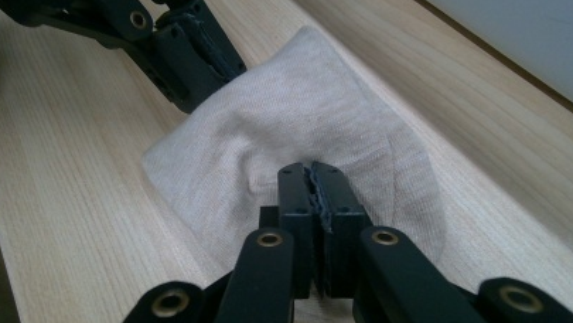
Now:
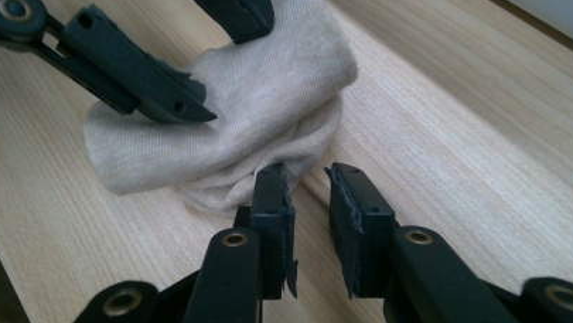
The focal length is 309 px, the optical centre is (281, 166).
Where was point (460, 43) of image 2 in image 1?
[524, 144]
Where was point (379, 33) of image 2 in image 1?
[438, 123]
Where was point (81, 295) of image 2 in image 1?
out of view
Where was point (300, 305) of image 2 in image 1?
out of view
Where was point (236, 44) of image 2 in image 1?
moved
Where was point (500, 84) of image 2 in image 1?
[570, 194]
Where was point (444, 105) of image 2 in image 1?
[508, 211]
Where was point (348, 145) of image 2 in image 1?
hidden
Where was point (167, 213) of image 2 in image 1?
hidden
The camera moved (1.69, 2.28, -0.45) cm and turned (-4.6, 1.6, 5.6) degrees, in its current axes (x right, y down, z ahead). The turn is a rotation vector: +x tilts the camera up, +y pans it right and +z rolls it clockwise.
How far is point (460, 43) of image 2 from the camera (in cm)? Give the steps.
Match in image 1: (524, 144)
Lens distortion: small
Without the rotation = (524, 144) rotated by (4.6, -1.6, -5.6) degrees = (509, 97)
Shift in y = 97 − 43 = 54 px
Pixels from centre = 97 − 166 = -69 px
Depth = (focal length × move down − pixels from centre × move ahead) ÷ shift = (309 × 2.28 − (-69) × (-0.45)) ÷ 54 = (704.52 − 31.05) ÷ 54 = 673.47 ÷ 54 = 12.5 cm
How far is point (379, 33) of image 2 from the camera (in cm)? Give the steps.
Match in image 1: (438, 123)
Lens distortion: small
Without the rotation = (438, 123) rotated by (4.6, -1.6, -5.6) degrees = (424, 83)
Shift in y = 83 − 33 = 50 px
Pixels from centre = 83 − 166 = -83 px
Depth = (focal length × move down − pixels from centre × move ahead) ÷ shift = (309 × 2.28 − (-83) × (-0.45)) ÷ 50 = (704.52 − 37.35) ÷ 50 = 667.17 ÷ 50 = 13.3 cm
